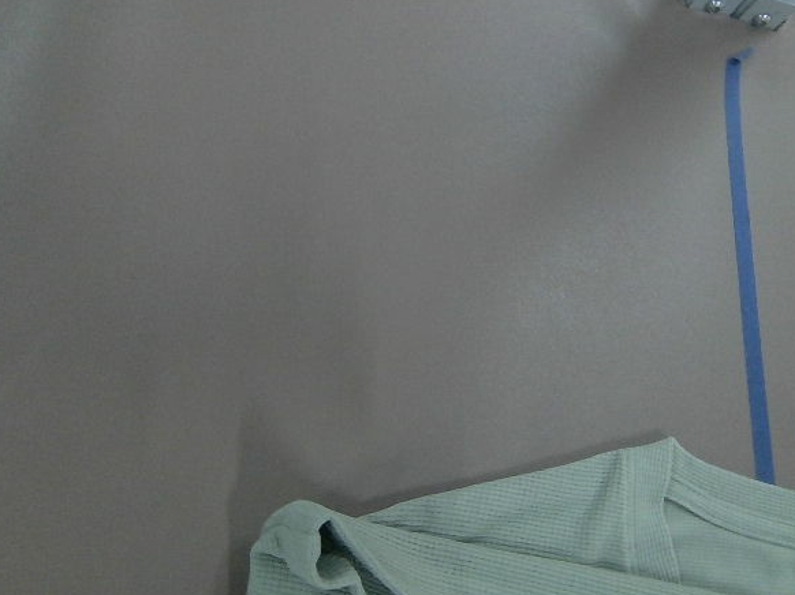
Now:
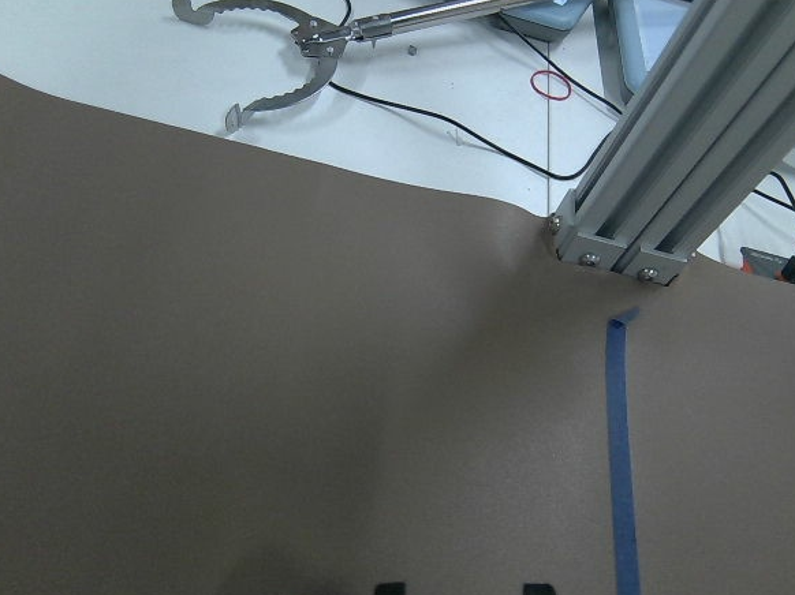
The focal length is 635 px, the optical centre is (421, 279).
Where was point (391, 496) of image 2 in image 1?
[572, 187]
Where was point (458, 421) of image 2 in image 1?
[615, 136]
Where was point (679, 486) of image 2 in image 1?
[782, 186]
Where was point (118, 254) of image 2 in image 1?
[331, 1]
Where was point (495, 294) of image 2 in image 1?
[634, 37]
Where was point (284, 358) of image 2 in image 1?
[478, 86]
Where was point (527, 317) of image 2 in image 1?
[662, 56]
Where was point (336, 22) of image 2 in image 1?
out of view
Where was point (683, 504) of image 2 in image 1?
[784, 199]
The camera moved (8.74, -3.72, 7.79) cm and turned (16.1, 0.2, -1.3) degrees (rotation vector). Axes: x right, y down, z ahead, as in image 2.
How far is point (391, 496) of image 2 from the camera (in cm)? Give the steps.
In image 1: (572, 187)
Lens distortion: small
Corrected for the turn = (572, 187) rotated by (-16.1, -0.2, 1.3) degrees = (570, 370)
Shift in x = 570 - 391 = 179 px
Pixels from centre = 570 - 421 = 149 px
Depth = (focal length · move right - pixels from centre · move ahead) / shift = (635 · 8.74 - 149 · 7.79) / 179 = (5549.9 - 1160.71) / 179 = 4389.19 / 179 = 24.5 cm
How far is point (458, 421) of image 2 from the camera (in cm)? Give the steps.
In image 1: (615, 136)
Lens distortion: small
Corrected for the turn = (615, 136) rotated by (-16.1, -0.2, 1.3) degrees = (609, 321)
Shift in x = 609 - 458 = 151 px
Pixels from centre = 609 - 421 = 188 px
Depth = (focal length · move right - pixels from centre · move ahead) / shift = (635 · 8.74 - 188 · 7.79) / 151 = (5549.9 - 1464.52) / 151 = 4085.38 / 151 = 27.1 cm
